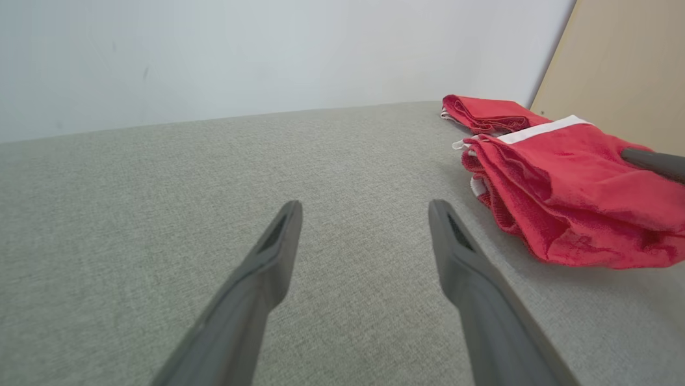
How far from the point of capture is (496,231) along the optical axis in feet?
0.806

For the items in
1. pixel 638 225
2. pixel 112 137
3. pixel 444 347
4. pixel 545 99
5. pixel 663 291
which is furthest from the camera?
pixel 545 99

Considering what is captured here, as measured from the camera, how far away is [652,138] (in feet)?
2.819

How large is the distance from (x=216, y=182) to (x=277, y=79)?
1.320 feet

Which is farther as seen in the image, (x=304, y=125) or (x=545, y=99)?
(x=545, y=99)

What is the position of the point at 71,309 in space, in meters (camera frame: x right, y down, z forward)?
(-0.117, 0.050, 0.139)

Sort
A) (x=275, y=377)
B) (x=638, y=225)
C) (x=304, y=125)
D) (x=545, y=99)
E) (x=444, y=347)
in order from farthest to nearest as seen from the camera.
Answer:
(x=545, y=99) > (x=304, y=125) > (x=638, y=225) > (x=444, y=347) > (x=275, y=377)

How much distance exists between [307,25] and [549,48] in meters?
0.925

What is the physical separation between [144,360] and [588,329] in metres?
0.237

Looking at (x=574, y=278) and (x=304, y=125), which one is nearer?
(x=574, y=278)

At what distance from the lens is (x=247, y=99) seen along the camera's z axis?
57.2 centimetres

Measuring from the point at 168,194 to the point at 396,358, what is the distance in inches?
6.82

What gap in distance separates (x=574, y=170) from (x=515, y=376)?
22.7cm

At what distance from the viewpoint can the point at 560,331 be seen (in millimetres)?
181

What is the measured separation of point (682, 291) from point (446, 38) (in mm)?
694

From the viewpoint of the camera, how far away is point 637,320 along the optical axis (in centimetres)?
20.0

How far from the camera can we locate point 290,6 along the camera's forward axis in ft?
1.727

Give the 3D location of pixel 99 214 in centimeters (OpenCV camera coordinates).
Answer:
(-14.3, 1.3, 19.0)

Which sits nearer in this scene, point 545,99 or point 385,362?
point 385,362

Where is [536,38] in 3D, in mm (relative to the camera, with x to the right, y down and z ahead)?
(621, -497, 951)

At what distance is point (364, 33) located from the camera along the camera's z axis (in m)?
0.630

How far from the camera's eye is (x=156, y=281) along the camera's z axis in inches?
6.22

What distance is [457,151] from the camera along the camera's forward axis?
1.215 ft
